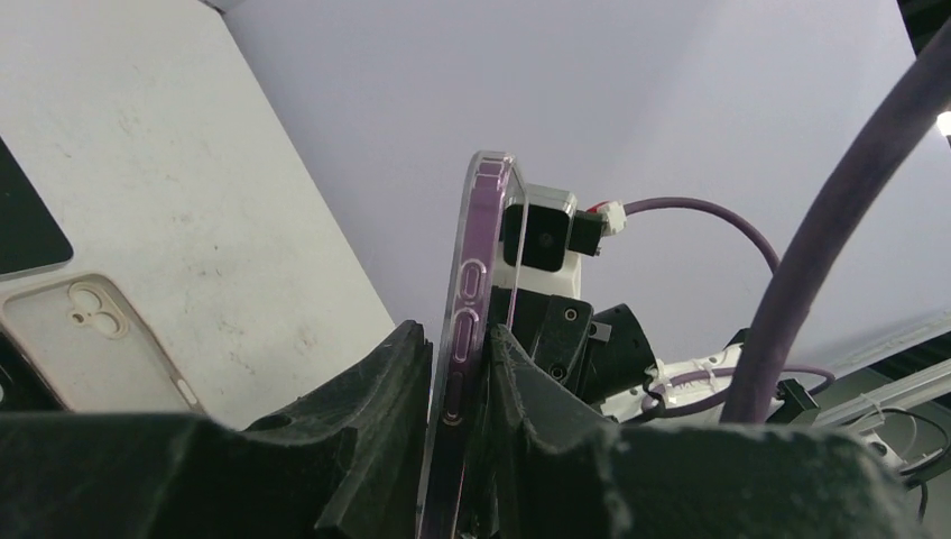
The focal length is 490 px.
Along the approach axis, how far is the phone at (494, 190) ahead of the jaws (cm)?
1 centimeter
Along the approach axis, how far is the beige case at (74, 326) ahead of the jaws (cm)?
7 centimeters
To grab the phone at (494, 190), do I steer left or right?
right
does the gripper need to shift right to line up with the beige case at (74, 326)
no
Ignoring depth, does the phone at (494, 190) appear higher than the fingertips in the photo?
yes
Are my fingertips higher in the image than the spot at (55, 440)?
yes
